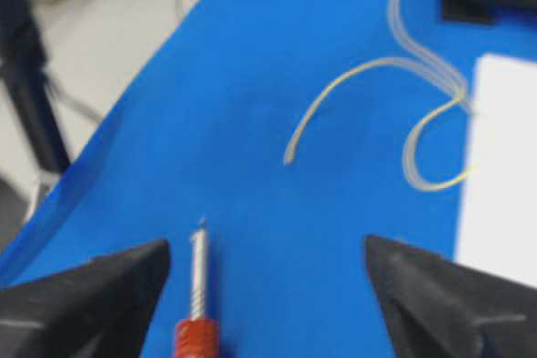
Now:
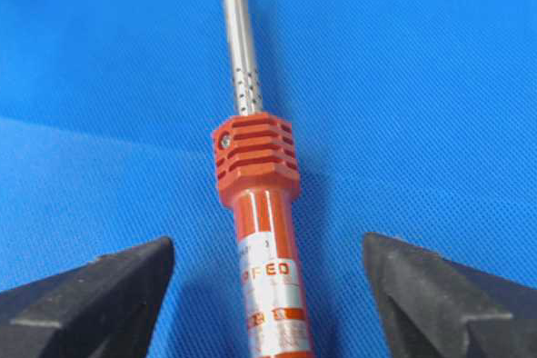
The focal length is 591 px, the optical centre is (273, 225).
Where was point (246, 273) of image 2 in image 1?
out of view
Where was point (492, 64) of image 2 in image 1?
[336, 308]
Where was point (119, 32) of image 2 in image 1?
hidden
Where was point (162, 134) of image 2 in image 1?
[154, 325]
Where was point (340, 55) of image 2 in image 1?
[258, 292]
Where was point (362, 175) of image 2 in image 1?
out of view
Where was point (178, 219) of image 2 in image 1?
out of view
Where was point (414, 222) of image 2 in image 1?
out of view
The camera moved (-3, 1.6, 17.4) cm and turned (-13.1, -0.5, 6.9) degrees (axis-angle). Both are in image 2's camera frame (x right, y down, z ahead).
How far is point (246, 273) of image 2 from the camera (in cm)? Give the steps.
Match in image 1: out of view, so can't triangulate
Estimated depth ≈ 14.1 cm
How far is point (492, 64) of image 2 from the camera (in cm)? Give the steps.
Match in image 1: (336, 308)
Lens distortion: small
Without the rotation = (336, 308) rotated by (13.1, 0.5, -6.9) degrees = (342, 164)
Parallax in x = 342 − 492 = -150 px
Pixels from centre = 342 − 273 = 69 px
Depth = (focal length × move right − pixels from centre × move ahead) ÷ parallax = (591 × (-3) − 69 × 17.4) ÷ (-150) = (-1773 − 1200.6) ÷ (-150) = -2973.6 ÷ (-150) = 19.8 cm
